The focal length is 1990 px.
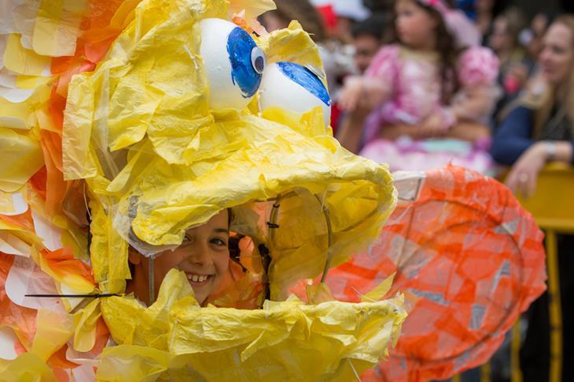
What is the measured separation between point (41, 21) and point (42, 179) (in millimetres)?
315

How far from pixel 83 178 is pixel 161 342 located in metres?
0.35

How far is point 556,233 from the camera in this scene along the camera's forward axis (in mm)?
7458

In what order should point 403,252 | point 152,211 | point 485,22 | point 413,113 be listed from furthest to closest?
point 485,22
point 413,113
point 403,252
point 152,211

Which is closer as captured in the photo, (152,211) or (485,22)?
(152,211)

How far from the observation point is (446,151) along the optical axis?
8.64m

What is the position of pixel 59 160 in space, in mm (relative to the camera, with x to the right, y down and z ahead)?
(-415, -56, 3636)

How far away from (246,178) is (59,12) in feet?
1.73

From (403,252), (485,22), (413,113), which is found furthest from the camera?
(485,22)

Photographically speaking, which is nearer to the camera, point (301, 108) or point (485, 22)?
point (301, 108)

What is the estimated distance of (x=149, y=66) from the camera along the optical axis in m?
3.54

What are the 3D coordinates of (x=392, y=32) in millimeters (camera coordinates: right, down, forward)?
(491, -737, 9267)

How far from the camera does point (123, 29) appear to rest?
12.1 feet

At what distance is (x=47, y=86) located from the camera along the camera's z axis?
12.0ft

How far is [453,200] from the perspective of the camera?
468 cm

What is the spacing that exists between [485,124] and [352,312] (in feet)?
18.3

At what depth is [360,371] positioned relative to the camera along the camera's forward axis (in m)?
3.68

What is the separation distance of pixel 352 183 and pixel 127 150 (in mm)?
527

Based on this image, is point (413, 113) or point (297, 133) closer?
point (297, 133)

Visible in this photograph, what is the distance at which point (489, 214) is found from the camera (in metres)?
4.76

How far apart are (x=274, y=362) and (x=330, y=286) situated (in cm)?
101

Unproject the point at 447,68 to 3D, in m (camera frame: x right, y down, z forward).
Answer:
(0.72, -0.55, 8.94)

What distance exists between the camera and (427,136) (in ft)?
28.6
